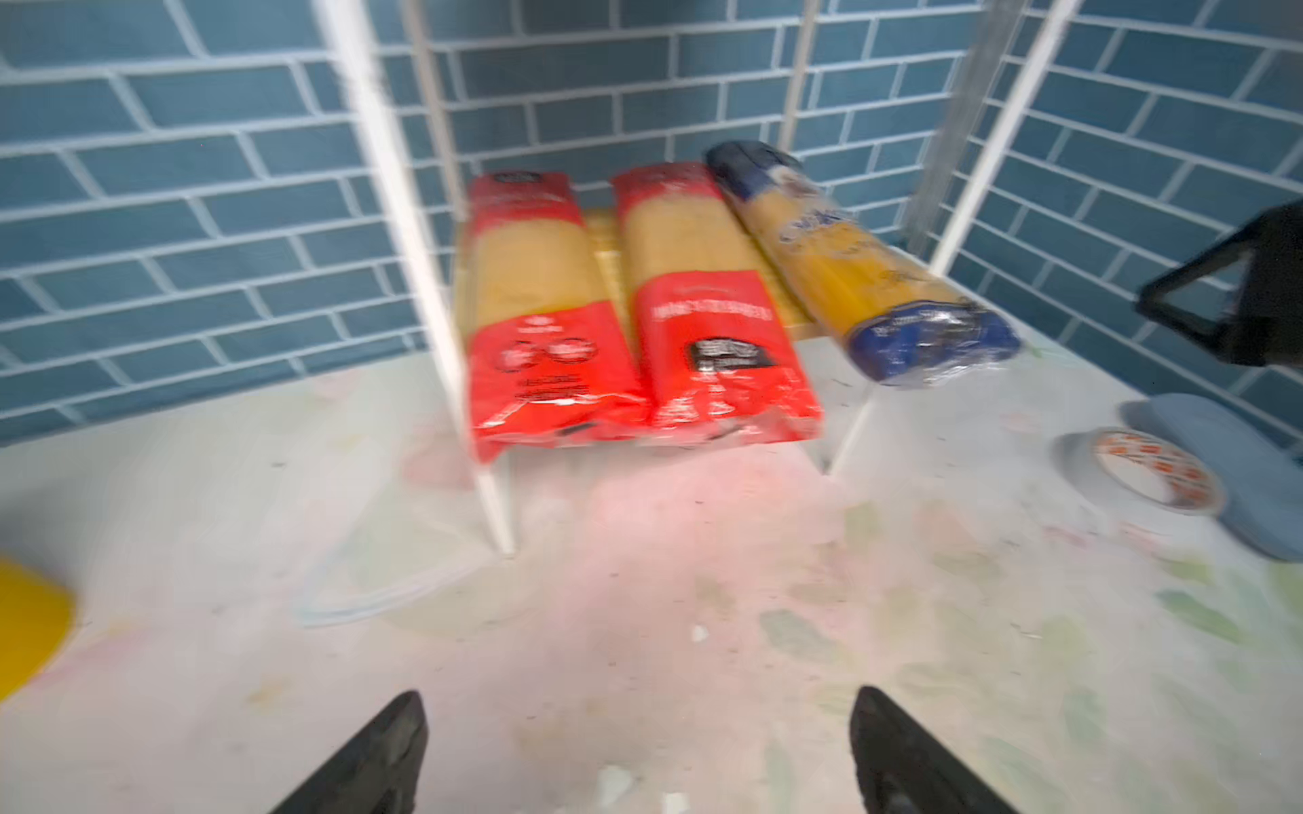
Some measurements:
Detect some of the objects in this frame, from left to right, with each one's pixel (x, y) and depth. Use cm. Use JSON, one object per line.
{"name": "red noodle package", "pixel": [551, 364], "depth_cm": 21.7}
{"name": "red noodle package", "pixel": [719, 359], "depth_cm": 21.9}
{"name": "yellow blue pasta package", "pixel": [898, 322], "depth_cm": 21.9}
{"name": "tape roll", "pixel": [1145, 481], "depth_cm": 38.9}

